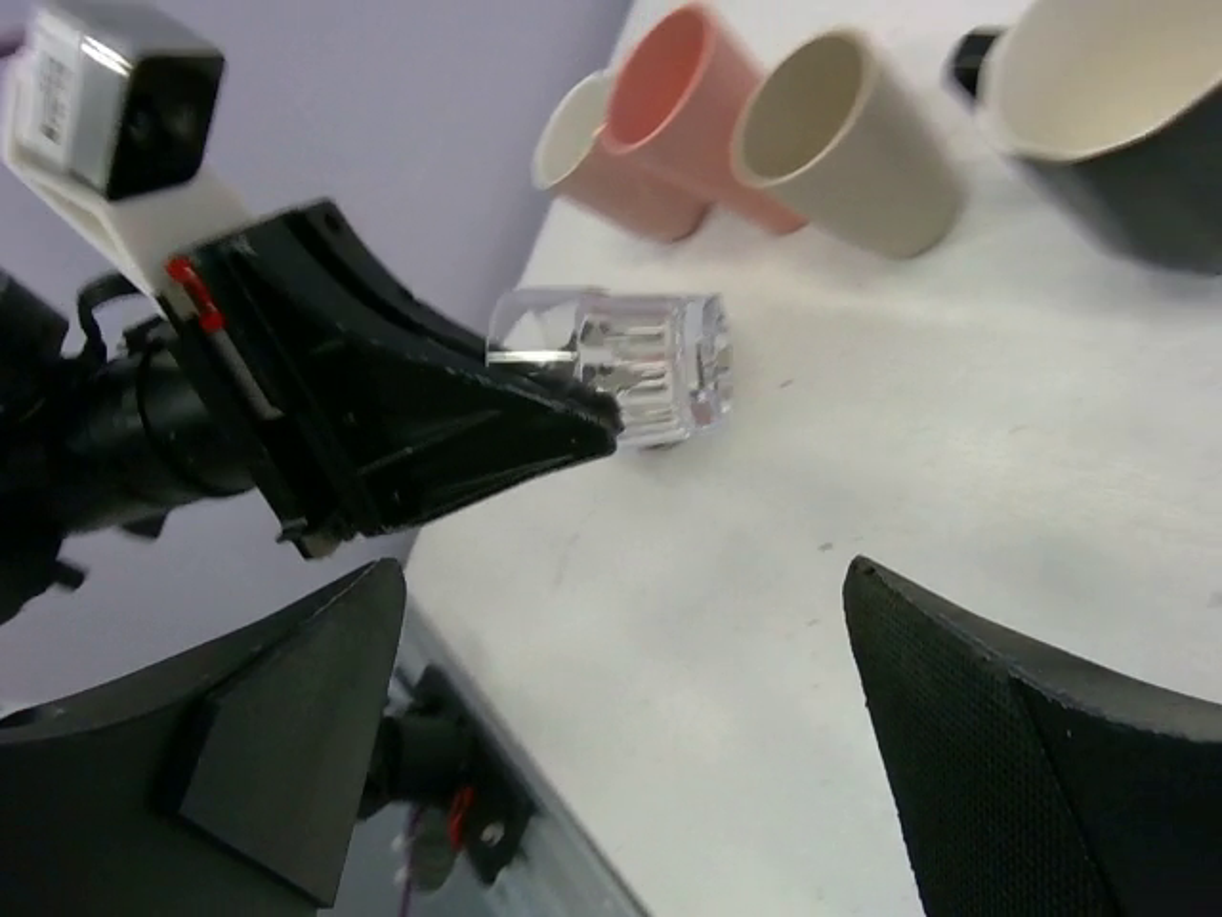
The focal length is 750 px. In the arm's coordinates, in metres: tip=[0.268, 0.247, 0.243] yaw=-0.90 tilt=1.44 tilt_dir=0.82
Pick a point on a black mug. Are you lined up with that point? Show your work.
Black mug: pixel (1127, 136)
Spot straight below the gripper: (1082, 706)
Gap right in the picture ≈ 0.093 m
Gap up in the picture ≈ 0.132 m
Picture right, in the arm's axes = (cos(yaw), sin(yaw)) = (cos(-0.90), sin(-0.90)) = (0.622, -0.783)
Picture up, in the arm's axes = (-sin(yaw), cos(yaw)) = (0.783, 0.622)
Move = gap right × picture right + gap up × picture up = 0.093 × (0.622, -0.783) + 0.132 × (0.783, 0.622) = (0.161, 0.009) m
New position = tip + move = (0.268, 0.247) + (0.161, 0.009) = (0.429, 0.256) m
Length of the move = √(0.161² + 0.009²) = 0.161 m
Lined up (within 0.02 m)? 0.161 ≥ 0.02, so no
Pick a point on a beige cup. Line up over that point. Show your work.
Beige cup: pixel (842, 146)
Spot straight below the gripper: (1082, 706)
Gap right in the picture ≈ 0.005 m (measured parallel to the ground, though from here the point appears left of the landing spot)
Gap up in the picture ≈ 0.218 m
Picture right, in the arm's axes = (cos(yaw), sin(yaw)) = (cos(-0.90), sin(-0.90)) = (0.622, -0.783)
Picture up, in the arm's axes = (-sin(yaw), cos(yaw)) = (0.783, 0.622)
Move = gap right × picture right + gap up × picture up = 0.005 × (0.622, -0.783) + 0.218 × (0.783, 0.622) = (0.174, 0.132) m
New position = tip + move = (0.268, 0.247) + (0.174, 0.132) = (0.442, 0.379) m
Length of the move = √(0.174² + 0.132²) = 0.218 m
Lined up already (within 0.02 m)? 0.218 ≥ 0.02, so no
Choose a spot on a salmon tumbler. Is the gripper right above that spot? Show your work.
Salmon tumbler: pixel (686, 121)
Spot straight below the gripper: (1082, 706)
Gap right in the picture ≈ -0.064 m
Gap up in the picture ≈ 0.286 m
Picture right, in the arm's axes = (cos(yaw), sin(yaw)) = (cos(-0.90), sin(-0.90)) = (0.622, -0.783)
Picture up, in the arm's axes = (-sin(yaw), cos(yaw)) = (0.783, 0.622)
Move = gap right × picture right + gap up × picture up = -0.064 × (0.622, -0.783) + 0.286 × (0.783, 0.622) = (0.184, 0.228) m
New position = tip + move = (0.268, 0.247) + (0.184, 0.228) = (0.452, 0.475) m
Length of the move = √(0.184² + 0.228²) = 0.293 m
Lined up (within 0.02 m)? 0.293 ≥ 0.02, so no
